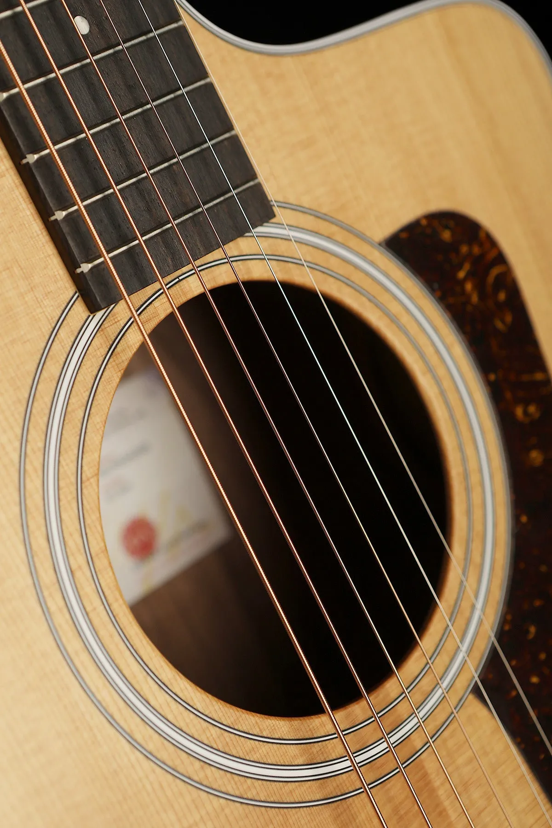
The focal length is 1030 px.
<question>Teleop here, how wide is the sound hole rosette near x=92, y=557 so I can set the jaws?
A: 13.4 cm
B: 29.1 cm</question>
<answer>A</answer>
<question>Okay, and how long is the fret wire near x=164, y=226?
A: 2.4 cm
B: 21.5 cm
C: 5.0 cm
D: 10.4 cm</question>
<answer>C</answer>
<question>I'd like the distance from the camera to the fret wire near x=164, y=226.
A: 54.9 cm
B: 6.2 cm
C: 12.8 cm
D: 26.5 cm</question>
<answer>D</answer>
